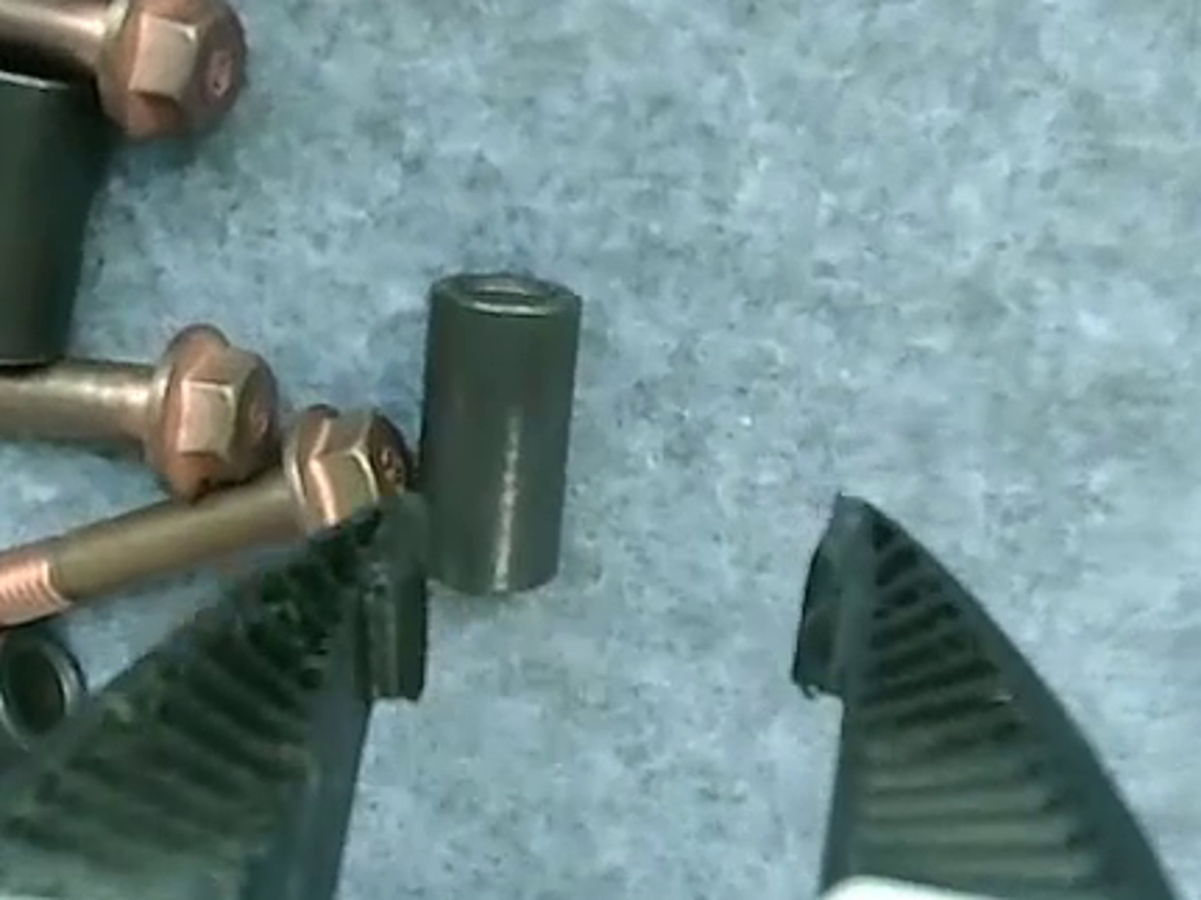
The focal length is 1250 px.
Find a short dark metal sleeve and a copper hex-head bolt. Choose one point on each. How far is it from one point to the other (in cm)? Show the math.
Short dark metal sleeve: at (500, 358), depth ≈ 13.9 cm
Copper hex-head bolt: at (346, 461), depth ≈ 14.5 cm
Gap in the image plane ≈ 2.2 cm
Depth gap = 14.5 − 13.9 = 0.6 cm
Straight-line distance = √(gap in the image plane² + depth gap²) = √(2.2² + 0.6²) = 2.3 cm
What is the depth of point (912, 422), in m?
0.15
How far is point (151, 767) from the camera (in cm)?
8.8
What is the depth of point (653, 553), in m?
0.16
